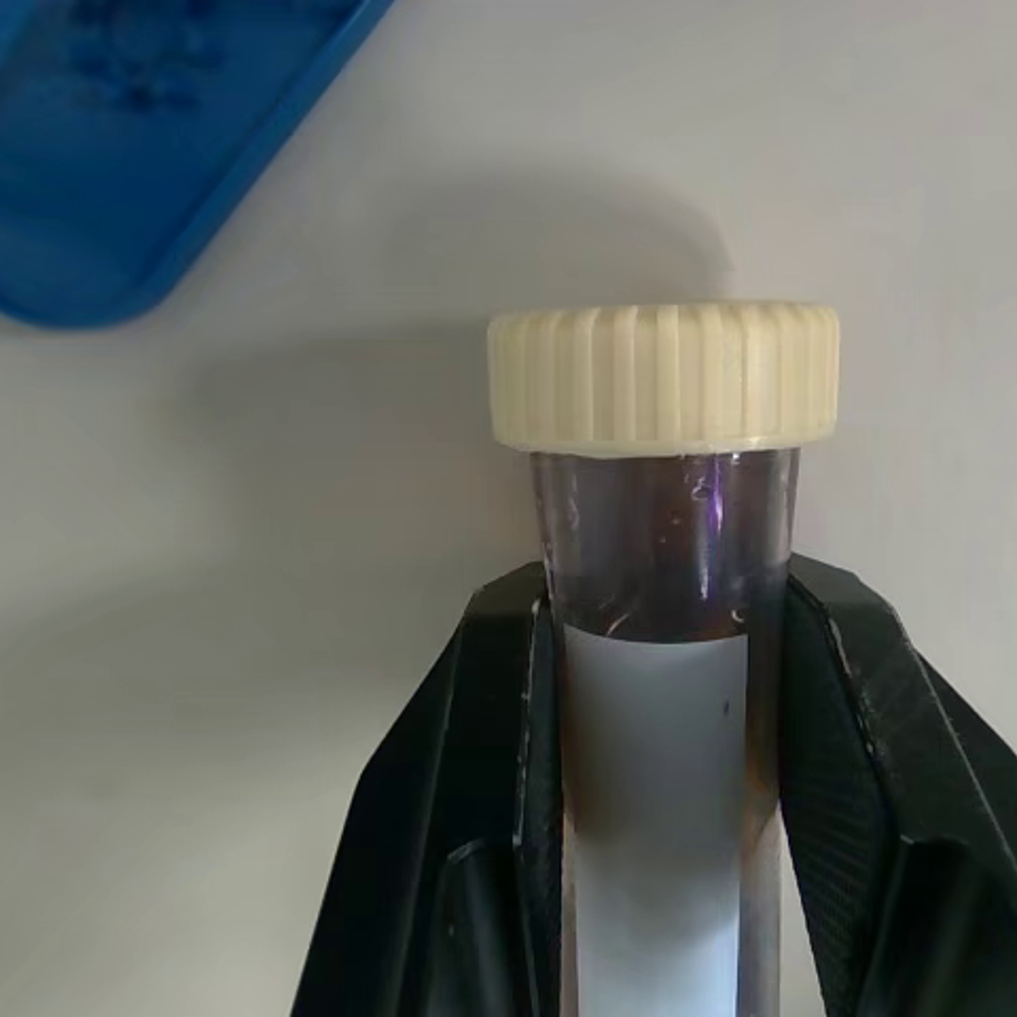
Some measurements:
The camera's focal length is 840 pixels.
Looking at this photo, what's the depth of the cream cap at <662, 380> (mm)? 72 mm
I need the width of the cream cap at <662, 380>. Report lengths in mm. 13 mm
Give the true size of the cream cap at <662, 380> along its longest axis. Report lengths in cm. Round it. 3 cm
